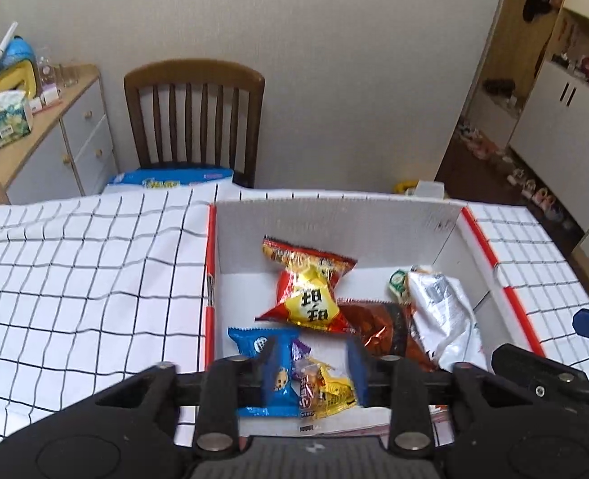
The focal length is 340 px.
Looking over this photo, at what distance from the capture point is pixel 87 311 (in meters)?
0.327

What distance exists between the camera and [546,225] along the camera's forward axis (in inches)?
71.33

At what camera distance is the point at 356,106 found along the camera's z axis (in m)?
1.088

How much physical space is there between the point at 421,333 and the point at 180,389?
0.285m

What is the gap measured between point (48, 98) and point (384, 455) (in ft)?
3.268

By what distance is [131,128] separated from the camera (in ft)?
3.282

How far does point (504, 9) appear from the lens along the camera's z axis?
1897 mm

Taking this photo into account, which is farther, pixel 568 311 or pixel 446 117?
pixel 446 117

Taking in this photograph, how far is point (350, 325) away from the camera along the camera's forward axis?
0.323 meters

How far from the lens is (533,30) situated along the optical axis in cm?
187.5

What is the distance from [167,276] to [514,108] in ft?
9.089

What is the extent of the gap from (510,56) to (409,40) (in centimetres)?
219.9

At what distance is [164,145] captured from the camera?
1.062 metres

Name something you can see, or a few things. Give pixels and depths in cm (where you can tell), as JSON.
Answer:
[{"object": "cluttered sideboard", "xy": [48, 142], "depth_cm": 58.9}, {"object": "brown foil pack", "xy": [374, 324], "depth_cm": 29.6}, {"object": "blue biscuit pack", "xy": [283, 359]}, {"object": "wooden chair", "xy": [194, 117], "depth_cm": 101.1}, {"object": "red-yellow bag", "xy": [311, 288], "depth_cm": 30.7}, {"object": "white bag", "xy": [446, 313], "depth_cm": 30.2}]

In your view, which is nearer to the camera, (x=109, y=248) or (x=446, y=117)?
(x=109, y=248)

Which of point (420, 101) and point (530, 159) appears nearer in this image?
point (420, 101)

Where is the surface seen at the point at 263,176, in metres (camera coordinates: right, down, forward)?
(-0.118, -0.235, 1.246)

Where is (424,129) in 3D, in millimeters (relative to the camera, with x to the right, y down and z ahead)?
(494, -430, 1183)
